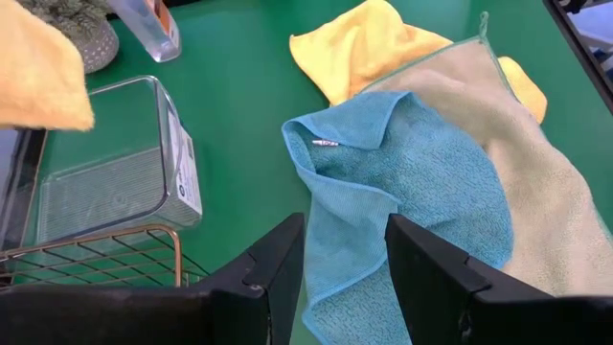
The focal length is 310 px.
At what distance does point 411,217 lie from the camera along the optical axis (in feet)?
0.973

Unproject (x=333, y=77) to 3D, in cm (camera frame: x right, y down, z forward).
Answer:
(3.2, -12.7, 39.9)

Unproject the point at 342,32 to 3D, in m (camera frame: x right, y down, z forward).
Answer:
(0.046, -0.198, 0.427)

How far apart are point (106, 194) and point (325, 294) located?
0.305 meters

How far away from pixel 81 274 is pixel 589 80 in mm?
636

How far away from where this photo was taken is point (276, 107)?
0.410 metres

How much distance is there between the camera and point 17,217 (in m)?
0.390

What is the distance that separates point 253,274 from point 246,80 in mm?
406

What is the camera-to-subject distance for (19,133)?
438 millimetres

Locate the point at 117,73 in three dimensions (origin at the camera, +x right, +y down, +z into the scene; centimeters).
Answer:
(-29.4, -15.7, 47.1)

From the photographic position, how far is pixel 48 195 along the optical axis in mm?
401

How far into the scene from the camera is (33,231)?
384 mm

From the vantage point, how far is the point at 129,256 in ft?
1.169

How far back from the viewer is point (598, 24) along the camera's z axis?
40.8 centimetres

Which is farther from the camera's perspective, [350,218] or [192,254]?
[192,254]

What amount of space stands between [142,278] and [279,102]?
0.268m

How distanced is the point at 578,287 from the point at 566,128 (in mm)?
176

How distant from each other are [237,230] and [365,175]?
157 mm

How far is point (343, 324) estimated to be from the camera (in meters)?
0.296

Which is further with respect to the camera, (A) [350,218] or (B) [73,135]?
(B) [73,135]

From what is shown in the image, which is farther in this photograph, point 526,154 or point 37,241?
point 37,241
